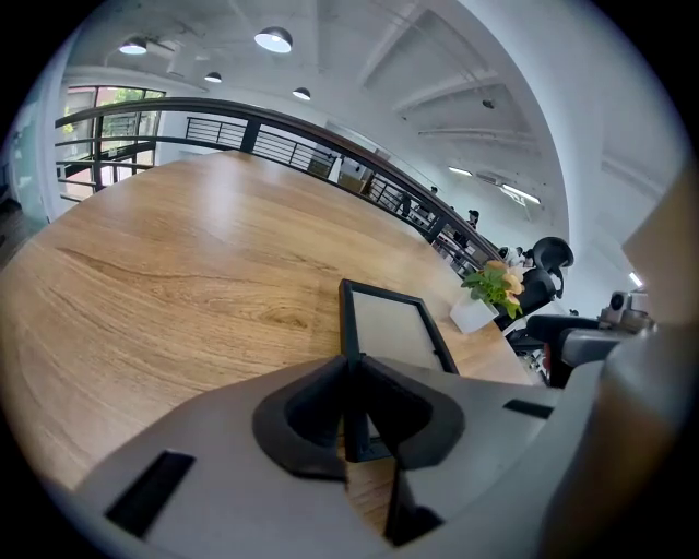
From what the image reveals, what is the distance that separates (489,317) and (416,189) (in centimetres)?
87.3

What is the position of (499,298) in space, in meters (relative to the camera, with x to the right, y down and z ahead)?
(0.246, 0.035, 0.214)

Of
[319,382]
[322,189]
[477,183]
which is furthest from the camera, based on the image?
[477,183]

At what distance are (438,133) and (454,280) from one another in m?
5.82

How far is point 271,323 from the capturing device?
12.2 cm

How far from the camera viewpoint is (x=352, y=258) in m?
0.27

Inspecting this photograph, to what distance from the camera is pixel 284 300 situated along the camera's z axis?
0.14 m

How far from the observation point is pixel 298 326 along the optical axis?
0.13 meters

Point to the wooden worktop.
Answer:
[164,273]

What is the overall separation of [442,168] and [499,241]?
3210 millimetres

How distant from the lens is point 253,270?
0.497 feet

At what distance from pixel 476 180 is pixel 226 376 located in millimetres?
6599

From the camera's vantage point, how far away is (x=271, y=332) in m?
0.12

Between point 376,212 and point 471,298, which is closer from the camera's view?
point 471,298

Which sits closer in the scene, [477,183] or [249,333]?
[249,333]

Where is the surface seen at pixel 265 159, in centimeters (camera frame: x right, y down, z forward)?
(-34.9, -49.0, 55.6)

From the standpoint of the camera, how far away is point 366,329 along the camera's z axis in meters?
0.14

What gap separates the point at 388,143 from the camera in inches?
177.75
